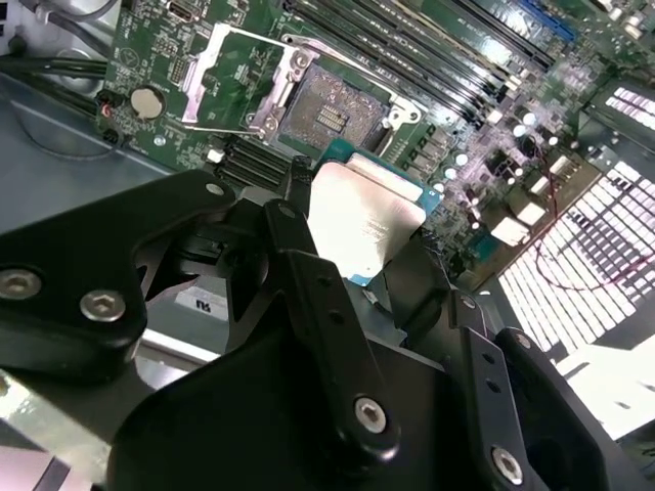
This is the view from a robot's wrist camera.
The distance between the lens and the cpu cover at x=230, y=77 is 0.26 m.
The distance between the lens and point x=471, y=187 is 0.30 m.
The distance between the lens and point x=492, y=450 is 0.07 m.
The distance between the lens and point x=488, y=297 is 0.30 m.
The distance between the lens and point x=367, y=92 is 0.26 m.
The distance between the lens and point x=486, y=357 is 0.09 m.
